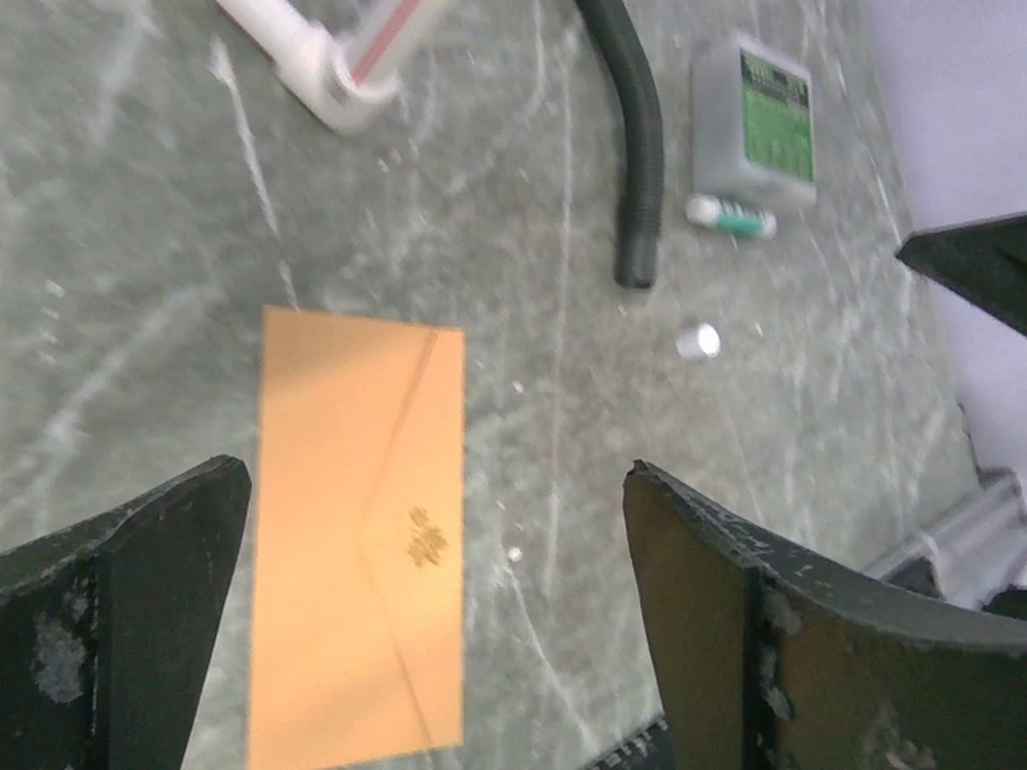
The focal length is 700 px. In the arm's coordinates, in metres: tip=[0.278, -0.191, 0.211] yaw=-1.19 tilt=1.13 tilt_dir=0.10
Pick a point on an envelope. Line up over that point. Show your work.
Envelope: at (357, 610)
Spot straight below the gripper: (230, 487)
Offset right in the image ≈ 0.065 m
Offset up in the image ≈ -0.058 m
Image right, in the arm's axes = (cos(yaw), sin(yaw)) = (cos(-1.19), sin(-1.19)) = (0.372, -0.928)
Image up, in the arm's axes = (-sin(yaw), cos(yaw)) = (0.928, 0.372)
Move = offset right × image right + offset up × image up = 0.065 × (0.372, -0.928) + (-0.058) × (0.928, 0.372) = (-0.030, -0.082) m
New position = tip + move = (0.278, -0.191) + (-0.030, -0.082) = (0.248, -0.273) m
Length of the move = √((-0.030)² + (-0.082)²) = 0.087 m
Already lined up (within 0.02 m)? 0.087 ≥ 0.02, so no
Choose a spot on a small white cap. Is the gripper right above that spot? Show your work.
Small white cap: at (697, 344)
Spot straight below the gripper: (230, 487)
Offset right in the image ≈ 0.289 m
Offset up in the image ≈ 0.100 m
Image right, in the arm's axes = (cos(yaw), sin(yaw)) = (cos(-1.19), sin(-1.19)) = (0.372, -0.928)
Image up, in the arm's axes = (-sin(yaw), cos(yaw)) = (0.928, 0.372)
Move = offset right × image right + offset up × image up = 0.289 × (0.372, -0.928) + 0.100 × (0.928, 0.372) = (0.200, -0.231) m
New position = tip + move = (0.278, -0.191) + (0.200, -0.231) = (0.478, -0.422) m
Length of the move = √(0.200² + (-0.231)²) = 0.306 m
Lined up (within 0.02 m)? 0.306 ≥ 0.02, so no
